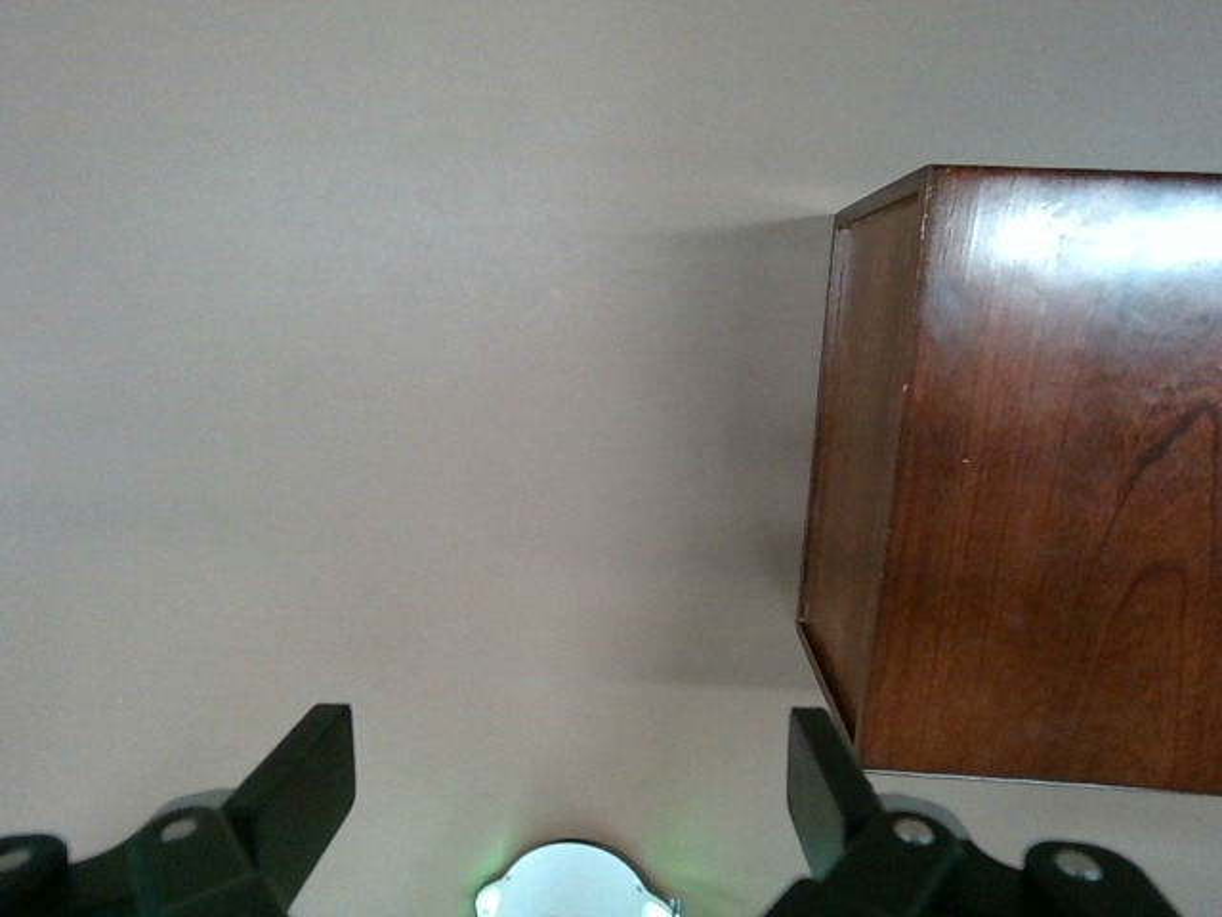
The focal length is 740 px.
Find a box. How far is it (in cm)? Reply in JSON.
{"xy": [1032, 478], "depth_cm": 39.9}
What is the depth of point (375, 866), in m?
0.719
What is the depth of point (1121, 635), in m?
0.413
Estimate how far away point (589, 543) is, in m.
0.640
